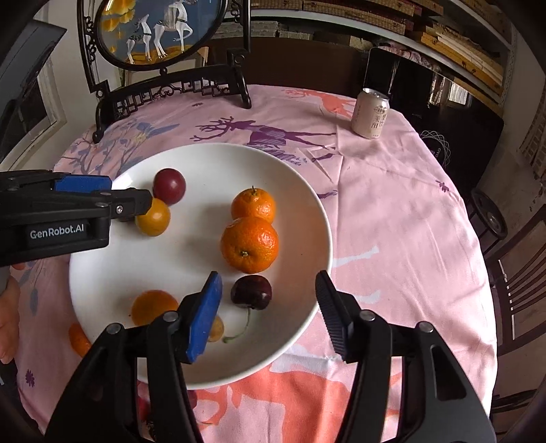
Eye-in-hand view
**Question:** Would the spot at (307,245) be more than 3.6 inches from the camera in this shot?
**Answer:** yes

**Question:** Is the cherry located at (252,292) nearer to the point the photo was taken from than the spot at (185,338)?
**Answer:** no

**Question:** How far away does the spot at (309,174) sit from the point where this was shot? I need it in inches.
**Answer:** about 10.2 inches

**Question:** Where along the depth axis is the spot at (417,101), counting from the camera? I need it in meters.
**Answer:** about 1.614 meters

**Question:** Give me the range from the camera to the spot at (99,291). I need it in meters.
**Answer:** about 0.142 meters

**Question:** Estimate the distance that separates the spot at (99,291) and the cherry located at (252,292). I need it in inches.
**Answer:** about 5.9 inches

